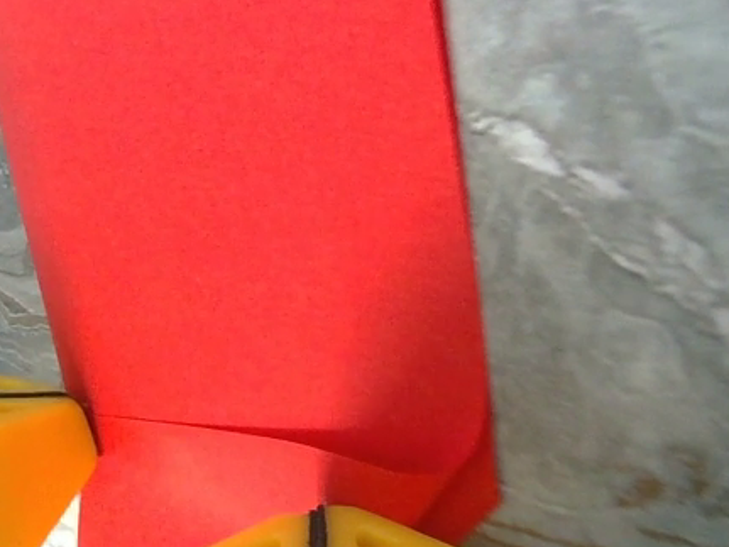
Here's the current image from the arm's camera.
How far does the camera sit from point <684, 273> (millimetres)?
I'd say 64 mm.

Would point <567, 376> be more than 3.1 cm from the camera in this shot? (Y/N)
Y

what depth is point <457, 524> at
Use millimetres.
83 mm or so.

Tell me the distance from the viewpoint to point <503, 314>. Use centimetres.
Depth: 7.5 cm.

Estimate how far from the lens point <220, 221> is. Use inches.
The camera is 3.8 in from point <220, 221>.

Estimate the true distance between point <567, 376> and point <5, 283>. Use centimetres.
roughly 12.2 cm

